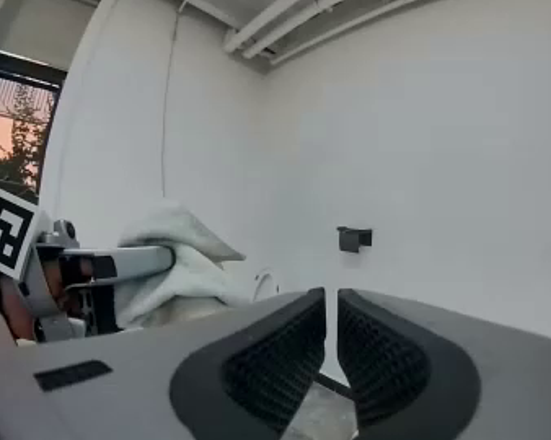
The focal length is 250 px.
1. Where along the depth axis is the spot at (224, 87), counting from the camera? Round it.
Around 209 cm.
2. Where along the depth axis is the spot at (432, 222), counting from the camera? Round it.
Around 111 cm.
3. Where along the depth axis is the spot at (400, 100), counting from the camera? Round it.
Around 122 cm.
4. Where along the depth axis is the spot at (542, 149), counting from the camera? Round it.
Around 66 cm.
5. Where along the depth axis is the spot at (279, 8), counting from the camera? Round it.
Around 139 cm.
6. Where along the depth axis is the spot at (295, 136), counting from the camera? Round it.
Around 195 cm.
